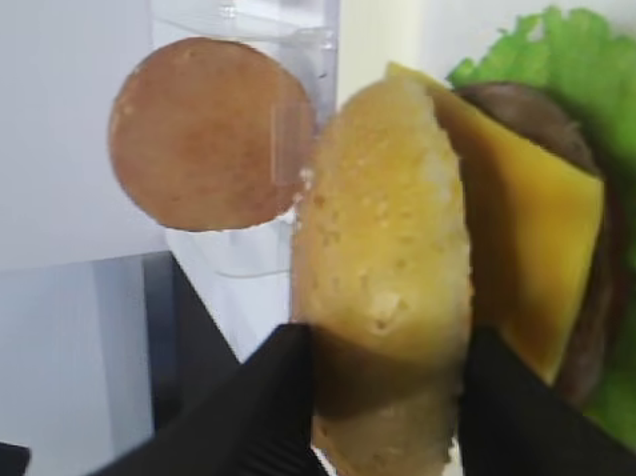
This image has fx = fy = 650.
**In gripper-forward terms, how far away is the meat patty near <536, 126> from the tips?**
2.9 cm forward.

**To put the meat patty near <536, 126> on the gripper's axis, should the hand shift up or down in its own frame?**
Up.

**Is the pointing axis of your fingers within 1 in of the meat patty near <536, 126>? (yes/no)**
no

